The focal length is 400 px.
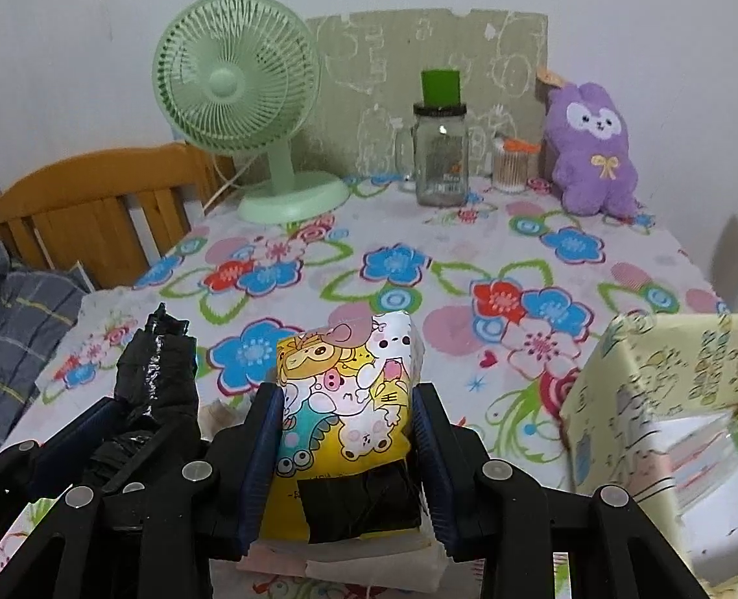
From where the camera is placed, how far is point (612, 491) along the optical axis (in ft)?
0.219

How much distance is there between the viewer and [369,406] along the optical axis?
0.356ft

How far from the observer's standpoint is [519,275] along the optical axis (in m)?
0.392

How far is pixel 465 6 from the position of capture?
1.567 ft

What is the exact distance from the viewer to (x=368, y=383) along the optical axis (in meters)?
0.114

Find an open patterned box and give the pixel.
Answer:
[648, 369]

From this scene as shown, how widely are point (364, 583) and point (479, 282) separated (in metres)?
0.294

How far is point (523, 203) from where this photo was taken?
0.532 meters

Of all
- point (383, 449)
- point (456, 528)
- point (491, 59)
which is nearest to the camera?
point (456, 528)

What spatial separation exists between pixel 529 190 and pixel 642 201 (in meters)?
0.261

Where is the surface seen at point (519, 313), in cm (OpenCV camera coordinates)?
(13.6, 1.3, 34.4)

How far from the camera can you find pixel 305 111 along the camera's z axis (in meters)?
0.440

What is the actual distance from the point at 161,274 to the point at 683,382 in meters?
0.541

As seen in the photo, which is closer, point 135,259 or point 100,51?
point 100,51

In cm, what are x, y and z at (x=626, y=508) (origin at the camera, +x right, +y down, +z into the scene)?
(5.3, 4.2, 6.1)

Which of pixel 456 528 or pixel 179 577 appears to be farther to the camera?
pixel 456 528

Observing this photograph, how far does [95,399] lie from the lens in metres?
0.293

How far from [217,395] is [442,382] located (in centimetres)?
17.6
